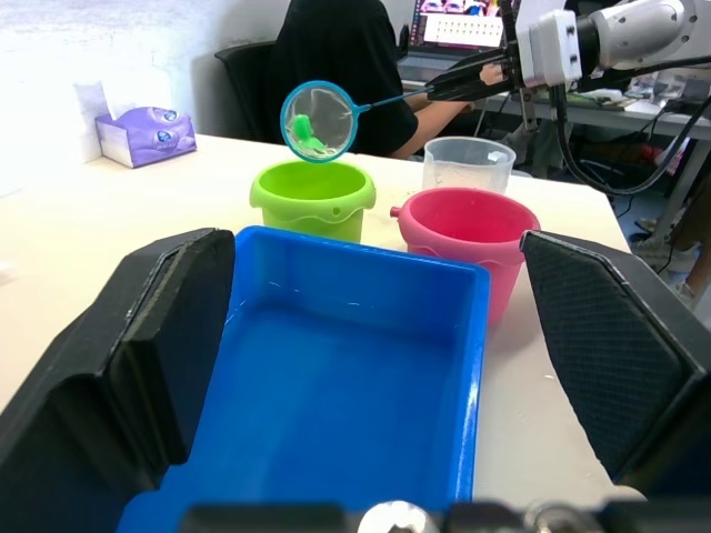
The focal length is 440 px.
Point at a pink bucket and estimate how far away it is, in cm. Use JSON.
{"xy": [478, 227], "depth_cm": 39.3}
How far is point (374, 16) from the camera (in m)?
0.922
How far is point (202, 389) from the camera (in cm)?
7.5
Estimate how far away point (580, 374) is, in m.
0.075
